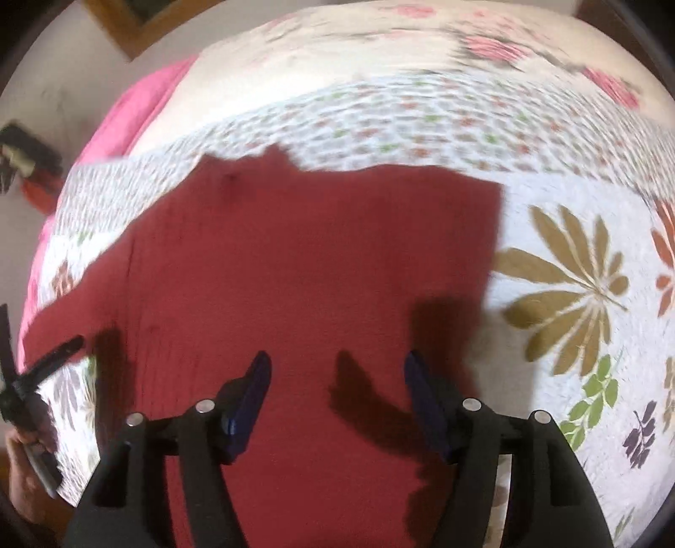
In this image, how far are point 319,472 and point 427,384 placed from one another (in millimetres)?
137

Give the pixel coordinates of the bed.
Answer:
(570, 211)

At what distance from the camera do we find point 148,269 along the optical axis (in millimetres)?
254

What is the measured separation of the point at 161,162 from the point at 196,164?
0.111 meters

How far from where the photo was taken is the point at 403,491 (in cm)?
14.5

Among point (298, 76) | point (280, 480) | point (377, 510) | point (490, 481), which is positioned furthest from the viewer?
point (298, 76)

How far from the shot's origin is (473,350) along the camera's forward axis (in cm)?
16.1

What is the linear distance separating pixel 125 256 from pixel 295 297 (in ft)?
0.889

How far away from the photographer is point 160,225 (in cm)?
26.0

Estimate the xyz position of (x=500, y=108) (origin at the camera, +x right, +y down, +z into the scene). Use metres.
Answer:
(0.161, -0.178, 0.173)

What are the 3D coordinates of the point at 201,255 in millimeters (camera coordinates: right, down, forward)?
(-140, -33, 240)

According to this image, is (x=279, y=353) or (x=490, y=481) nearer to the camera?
(x=490, y=481)

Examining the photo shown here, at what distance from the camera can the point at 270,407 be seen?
18.6 cm

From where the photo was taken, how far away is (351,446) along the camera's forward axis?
0.541 ft

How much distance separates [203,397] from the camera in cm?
20.1

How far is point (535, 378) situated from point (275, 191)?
0.280 meters

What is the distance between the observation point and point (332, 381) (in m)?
0.181

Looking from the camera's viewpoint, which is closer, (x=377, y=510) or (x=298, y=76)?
(x=377, y=510)
